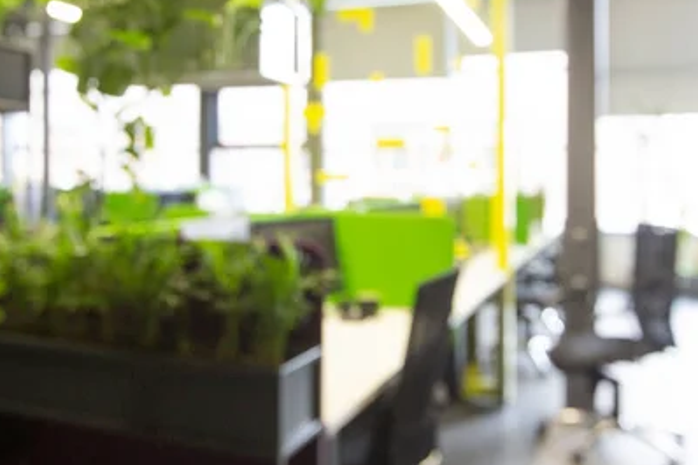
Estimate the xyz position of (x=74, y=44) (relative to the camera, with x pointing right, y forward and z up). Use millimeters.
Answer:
(-546, 1525, 374)

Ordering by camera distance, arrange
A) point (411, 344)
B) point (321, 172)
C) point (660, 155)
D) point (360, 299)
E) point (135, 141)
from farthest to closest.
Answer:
point (660, 155), point (321, 172), point (360, 299), point (411, 344), point (135, 141)

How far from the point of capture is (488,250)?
5842 mm

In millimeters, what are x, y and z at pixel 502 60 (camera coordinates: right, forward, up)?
(928, 4860, 1047)

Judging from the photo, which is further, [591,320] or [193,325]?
[591,320]

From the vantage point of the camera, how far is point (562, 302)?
178 inches

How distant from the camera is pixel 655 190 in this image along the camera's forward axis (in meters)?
9.15

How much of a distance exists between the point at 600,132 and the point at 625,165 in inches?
187

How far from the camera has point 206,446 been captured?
1.58 m

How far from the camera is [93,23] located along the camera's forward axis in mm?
1520

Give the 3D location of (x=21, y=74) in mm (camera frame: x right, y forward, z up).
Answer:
(-1012, 2361, 488)

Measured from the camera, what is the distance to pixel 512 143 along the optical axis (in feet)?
16.8

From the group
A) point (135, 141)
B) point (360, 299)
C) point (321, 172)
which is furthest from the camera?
point (321, 172)

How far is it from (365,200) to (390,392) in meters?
2.59

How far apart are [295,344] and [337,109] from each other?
8.31 meters

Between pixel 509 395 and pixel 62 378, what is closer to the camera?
pixel 62 378

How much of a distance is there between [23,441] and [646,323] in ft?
10.5

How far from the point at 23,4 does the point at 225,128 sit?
7.96 m

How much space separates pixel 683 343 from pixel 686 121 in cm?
304

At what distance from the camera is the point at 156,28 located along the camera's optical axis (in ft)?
4.94

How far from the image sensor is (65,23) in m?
1.57

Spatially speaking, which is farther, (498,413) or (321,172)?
(321,172)

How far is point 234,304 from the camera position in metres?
1.57
